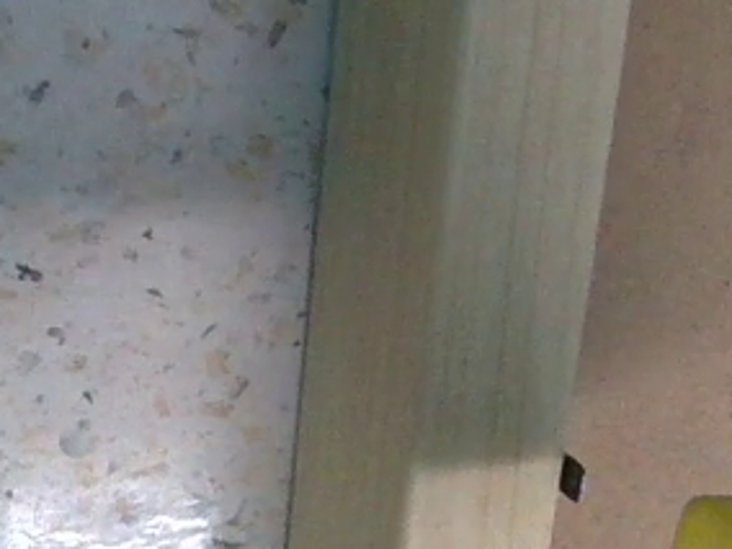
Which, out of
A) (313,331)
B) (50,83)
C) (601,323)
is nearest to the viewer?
(50,83)

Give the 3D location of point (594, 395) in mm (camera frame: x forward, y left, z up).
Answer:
(142, -30, -16)

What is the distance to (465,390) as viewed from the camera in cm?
10.0

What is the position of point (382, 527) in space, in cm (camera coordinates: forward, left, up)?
(10.6, -0.1, -2.5)

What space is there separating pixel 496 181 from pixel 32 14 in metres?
0.048

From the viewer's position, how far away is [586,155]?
9.9 centimetres

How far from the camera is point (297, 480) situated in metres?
0.123

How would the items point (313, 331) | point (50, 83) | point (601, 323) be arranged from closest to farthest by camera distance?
1. point (50, 83)
2. point (313, 331)
3. point (601, 323)

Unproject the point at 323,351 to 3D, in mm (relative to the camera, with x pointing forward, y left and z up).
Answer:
(115, 5, -9)

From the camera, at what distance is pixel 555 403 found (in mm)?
106

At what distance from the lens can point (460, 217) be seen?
0.094 meters

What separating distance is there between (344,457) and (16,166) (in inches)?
1.85

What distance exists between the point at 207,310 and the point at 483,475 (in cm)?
3.4

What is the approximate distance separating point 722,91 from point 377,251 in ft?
0.196

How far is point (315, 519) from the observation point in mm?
119

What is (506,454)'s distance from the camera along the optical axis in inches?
4.13

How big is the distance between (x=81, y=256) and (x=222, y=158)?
0.73 inches

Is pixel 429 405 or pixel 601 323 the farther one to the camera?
pixel 601 323

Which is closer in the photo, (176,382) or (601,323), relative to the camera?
(176,382)

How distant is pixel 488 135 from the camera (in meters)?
0.093

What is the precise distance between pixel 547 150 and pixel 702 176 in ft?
0.166

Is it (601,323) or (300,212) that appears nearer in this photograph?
(300,212)

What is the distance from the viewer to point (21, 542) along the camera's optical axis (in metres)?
0.110
